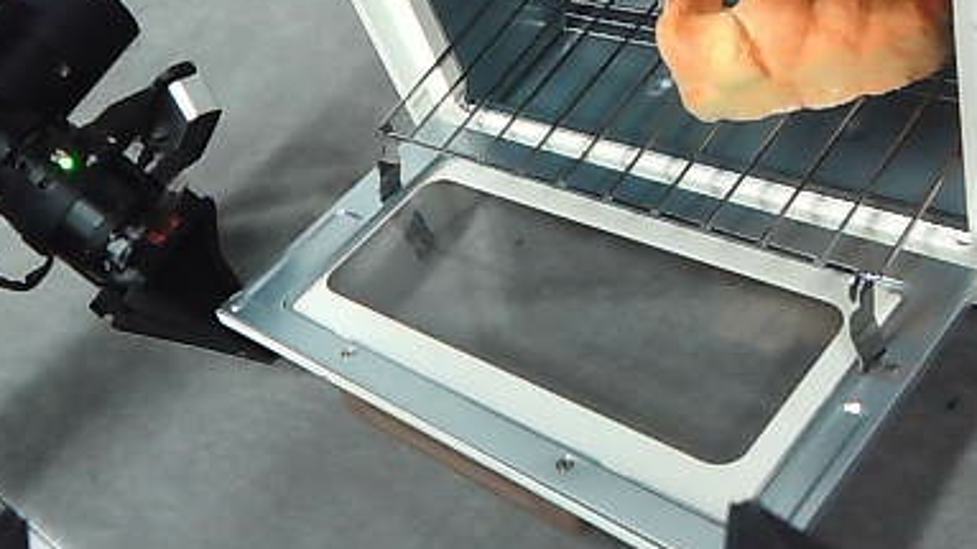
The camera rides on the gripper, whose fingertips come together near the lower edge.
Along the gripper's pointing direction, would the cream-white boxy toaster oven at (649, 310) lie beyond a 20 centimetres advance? yes
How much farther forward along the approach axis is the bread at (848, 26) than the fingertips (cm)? roughly 31.9 centimetres
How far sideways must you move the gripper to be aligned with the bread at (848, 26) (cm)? right by 17.3 centimetres
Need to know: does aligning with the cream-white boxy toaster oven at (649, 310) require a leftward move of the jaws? no
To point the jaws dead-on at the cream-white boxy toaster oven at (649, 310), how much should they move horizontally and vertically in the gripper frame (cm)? right by 12.7 centimetres, then down by 13.8 centimetres
